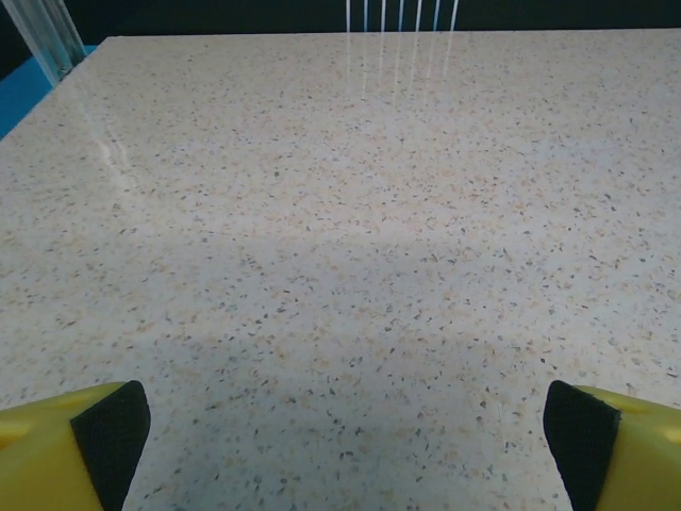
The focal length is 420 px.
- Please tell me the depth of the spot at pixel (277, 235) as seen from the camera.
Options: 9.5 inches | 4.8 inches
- 9.5 inches
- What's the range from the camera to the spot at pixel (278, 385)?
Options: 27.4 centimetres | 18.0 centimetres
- 18.0 centimetres
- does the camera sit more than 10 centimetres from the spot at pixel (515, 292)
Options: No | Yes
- Yes
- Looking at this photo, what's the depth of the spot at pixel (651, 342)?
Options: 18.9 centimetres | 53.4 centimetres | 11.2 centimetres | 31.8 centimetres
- 18.9 centimetres
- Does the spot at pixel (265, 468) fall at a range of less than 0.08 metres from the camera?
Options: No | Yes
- No
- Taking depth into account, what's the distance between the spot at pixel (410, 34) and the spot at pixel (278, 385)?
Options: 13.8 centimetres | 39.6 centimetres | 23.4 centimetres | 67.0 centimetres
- 39.6 centimetres
